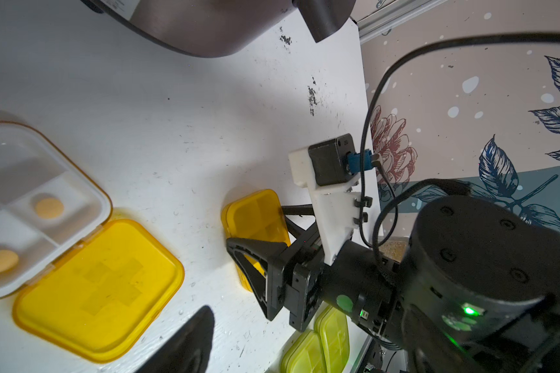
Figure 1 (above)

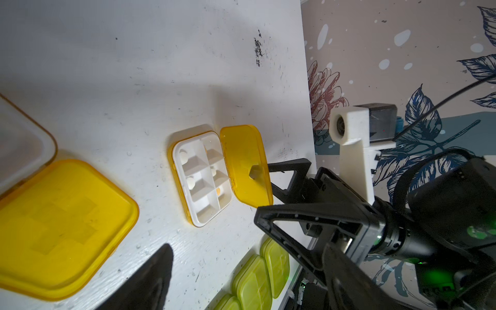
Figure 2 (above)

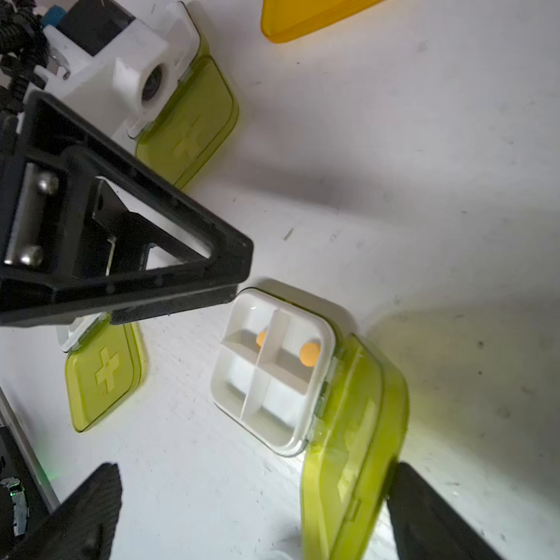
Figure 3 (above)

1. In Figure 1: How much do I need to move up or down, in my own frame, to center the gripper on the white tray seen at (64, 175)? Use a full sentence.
Viewed through the wrist-mounted camera, the white tray seen at (64, 175) is displaced vertically from the gripper's boresight by 3.6 cm up.
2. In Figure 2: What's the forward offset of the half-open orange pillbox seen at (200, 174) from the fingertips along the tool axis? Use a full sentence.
The fingertips would come level with the half-open orange pillbox seen at (200, 174) after a forward move of 12.1 cm.
